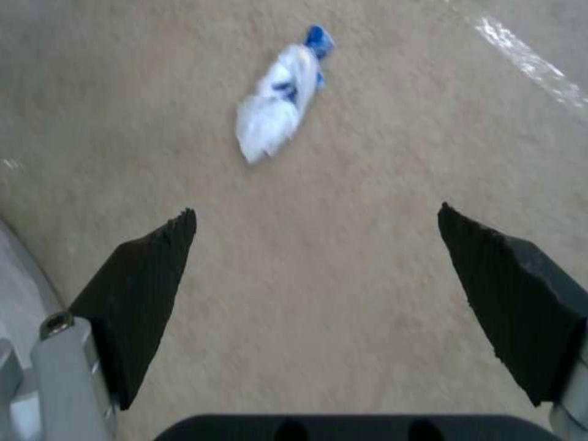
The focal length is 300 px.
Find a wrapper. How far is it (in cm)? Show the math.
Position in the image: (278, 103)
Endpoints: (241, 151), (331, 37)
Apparent size = √((331 - 241)² + (151 - 37)²) = 145 px
True size ≈ 19.8 cm
Depth = focal length · true size / apparent size = 300 · 19.8 / 145 = 41.0 cm
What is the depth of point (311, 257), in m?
0.393
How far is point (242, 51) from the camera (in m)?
0.442
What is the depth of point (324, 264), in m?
0.393
